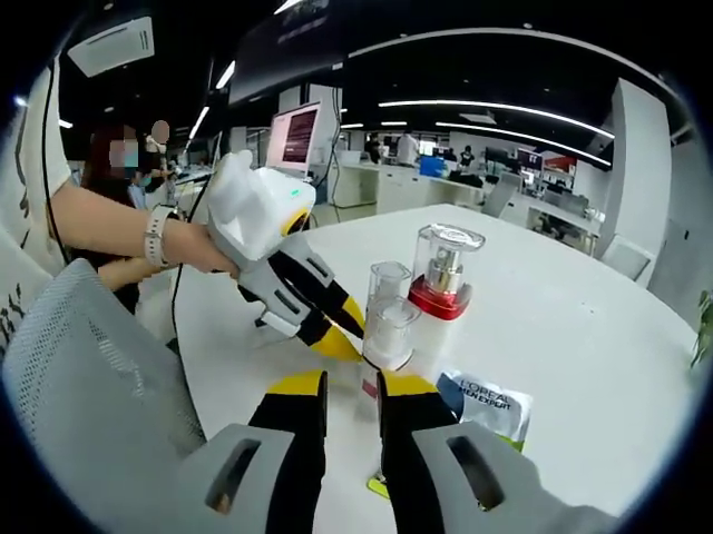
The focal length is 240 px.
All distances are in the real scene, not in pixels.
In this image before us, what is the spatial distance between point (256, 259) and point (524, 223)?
7.751 feet

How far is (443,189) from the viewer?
2492 millimetres

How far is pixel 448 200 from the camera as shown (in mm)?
2582

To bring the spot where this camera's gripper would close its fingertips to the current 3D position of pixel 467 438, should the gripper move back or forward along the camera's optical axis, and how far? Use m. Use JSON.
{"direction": "back", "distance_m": 0.077}

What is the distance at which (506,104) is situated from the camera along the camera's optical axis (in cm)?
296.6

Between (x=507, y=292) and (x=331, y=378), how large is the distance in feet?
1.183

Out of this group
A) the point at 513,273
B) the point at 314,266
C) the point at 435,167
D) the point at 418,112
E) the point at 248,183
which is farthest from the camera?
the point at 418,112

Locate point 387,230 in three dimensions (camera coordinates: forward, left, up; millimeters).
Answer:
(657, -97, 104)

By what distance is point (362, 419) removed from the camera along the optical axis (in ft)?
0.598

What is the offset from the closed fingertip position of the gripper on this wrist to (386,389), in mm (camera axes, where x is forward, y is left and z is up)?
(-40, -2, 4)

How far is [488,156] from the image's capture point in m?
4.049

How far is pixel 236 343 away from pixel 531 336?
41.4 centimetres

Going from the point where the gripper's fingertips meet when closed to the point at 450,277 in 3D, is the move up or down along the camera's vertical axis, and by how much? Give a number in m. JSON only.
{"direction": "up", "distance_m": 0.049}

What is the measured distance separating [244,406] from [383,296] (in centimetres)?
17.3

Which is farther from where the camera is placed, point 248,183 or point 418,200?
point 418,200

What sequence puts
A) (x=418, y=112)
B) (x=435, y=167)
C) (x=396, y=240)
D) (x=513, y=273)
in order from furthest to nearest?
1. (x=418, y=112)
2. (x=435, y=167)
3. (x=396, y=240)
4. (x=513, y=273)

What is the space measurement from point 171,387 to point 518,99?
5187mm

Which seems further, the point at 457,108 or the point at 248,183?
the point at 457,108

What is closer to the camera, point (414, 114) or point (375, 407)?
point (375, 407)

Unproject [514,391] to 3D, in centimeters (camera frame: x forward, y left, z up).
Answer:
(19.2, -18.1, -13.9)

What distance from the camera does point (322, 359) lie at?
0.248 metres

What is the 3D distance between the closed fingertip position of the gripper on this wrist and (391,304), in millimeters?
38

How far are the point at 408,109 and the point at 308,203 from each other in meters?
5.699

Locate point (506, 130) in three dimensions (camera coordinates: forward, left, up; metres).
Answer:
(3.783, -3.439, 3.078)

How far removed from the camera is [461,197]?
2.639m

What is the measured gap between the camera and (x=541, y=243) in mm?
684

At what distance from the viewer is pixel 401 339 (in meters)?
0.137
